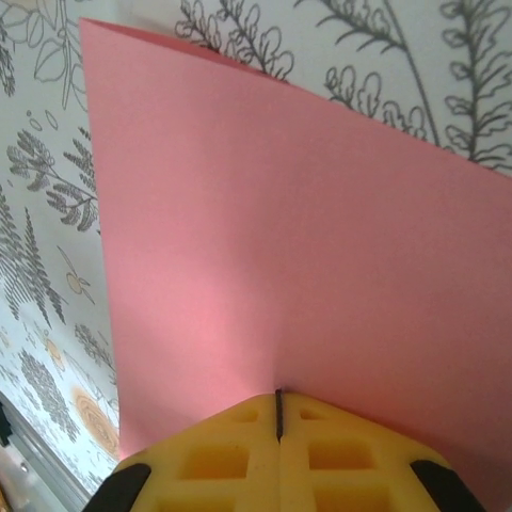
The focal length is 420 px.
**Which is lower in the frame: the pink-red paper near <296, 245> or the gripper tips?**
The gripper tips.

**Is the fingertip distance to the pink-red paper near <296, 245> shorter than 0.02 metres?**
No.

